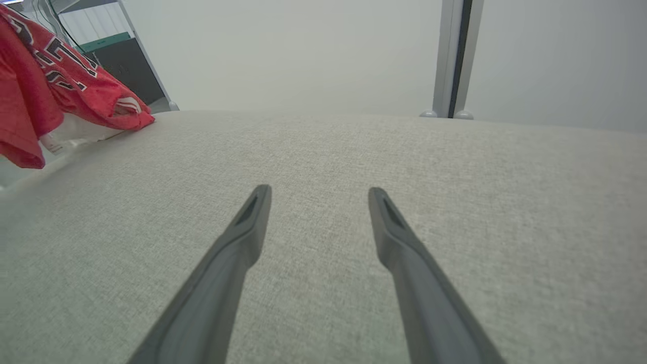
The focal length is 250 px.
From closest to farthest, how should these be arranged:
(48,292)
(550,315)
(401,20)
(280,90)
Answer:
1. (550,315)
2. (48,292)
3. (401,20)
4. (280,90)

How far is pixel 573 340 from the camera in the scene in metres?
0.095

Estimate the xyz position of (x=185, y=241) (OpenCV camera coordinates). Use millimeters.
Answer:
(-97, 45, 176)

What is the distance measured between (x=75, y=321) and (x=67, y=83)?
35.6cm

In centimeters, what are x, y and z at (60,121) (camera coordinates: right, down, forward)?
(-38.6, -8.5, 34.8)

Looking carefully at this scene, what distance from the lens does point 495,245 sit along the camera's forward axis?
0.134m

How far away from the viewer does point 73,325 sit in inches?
5.54

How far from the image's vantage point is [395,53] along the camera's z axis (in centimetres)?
50.9

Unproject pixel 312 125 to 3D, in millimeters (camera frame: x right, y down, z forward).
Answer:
(-11, -68, 311)

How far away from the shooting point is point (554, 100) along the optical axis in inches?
17.15

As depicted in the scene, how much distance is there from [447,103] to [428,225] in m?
0.462

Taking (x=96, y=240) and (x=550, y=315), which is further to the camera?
(x=96, y=240)

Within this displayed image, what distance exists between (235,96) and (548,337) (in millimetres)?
858

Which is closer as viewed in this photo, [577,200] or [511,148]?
[577,200]

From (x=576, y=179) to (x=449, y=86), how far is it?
0.395 m

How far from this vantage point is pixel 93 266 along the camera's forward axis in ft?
0.569

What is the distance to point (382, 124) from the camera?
0.949ft

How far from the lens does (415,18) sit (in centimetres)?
45.8

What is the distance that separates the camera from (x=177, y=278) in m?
0.152

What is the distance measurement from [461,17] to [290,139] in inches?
16.02

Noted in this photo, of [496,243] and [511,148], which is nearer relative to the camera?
[496,243]

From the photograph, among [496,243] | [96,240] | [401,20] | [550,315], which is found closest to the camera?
[550,315]

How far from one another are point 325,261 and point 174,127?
37.4cm
